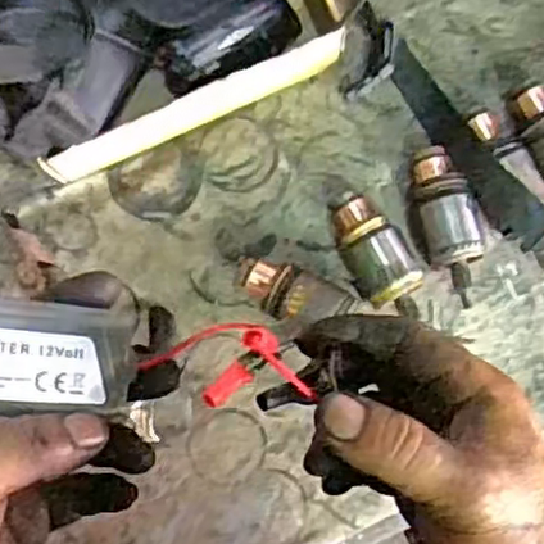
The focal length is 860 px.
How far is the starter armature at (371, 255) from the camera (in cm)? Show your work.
Opposite edges: (346, 195), (414, 318)
True size ≈ 12.3 cm
Size in the image = √((414 - 346)² + (318 - 195)²) = 141 px
Depth = focal length · true size / size in the image = 860 · 12.3 / 141 = 75.0 cm
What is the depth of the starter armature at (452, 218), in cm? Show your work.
Opposite edges: (417, 151), (471, 306)
True size ≈ 14.3 cm
Size in the image = √((471 - 417)² + (306 - 151)²) = 164 px
Depth = focal length · true size / size in the image = 860 · 14.3 / 164 = 75.0 cm
